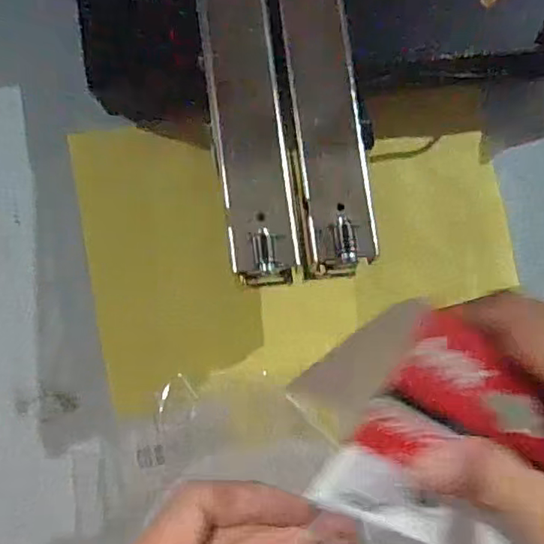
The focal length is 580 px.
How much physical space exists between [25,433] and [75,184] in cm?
13.7

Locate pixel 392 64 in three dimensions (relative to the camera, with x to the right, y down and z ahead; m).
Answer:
(0.070, -0.115, 0.319)

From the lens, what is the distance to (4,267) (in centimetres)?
32.9

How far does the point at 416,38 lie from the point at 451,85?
34 mm

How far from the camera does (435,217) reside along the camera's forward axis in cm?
33.0

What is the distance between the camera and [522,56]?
313mm

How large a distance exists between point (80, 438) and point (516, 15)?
0.33 metres

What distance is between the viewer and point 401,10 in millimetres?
307

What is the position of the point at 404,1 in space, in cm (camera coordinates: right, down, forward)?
(7.4, -14.4, 30.6)

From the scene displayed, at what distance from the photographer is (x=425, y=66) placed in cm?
32.0

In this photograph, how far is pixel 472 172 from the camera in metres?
0.34

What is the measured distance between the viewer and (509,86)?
1.057 ft

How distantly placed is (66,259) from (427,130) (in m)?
0.22

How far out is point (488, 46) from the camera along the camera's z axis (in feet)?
1.03

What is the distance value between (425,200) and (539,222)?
0.241 ft

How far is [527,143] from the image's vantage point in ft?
1.10

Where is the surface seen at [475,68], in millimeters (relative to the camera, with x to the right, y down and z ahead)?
(118, -115, 320)

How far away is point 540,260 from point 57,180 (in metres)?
0.28
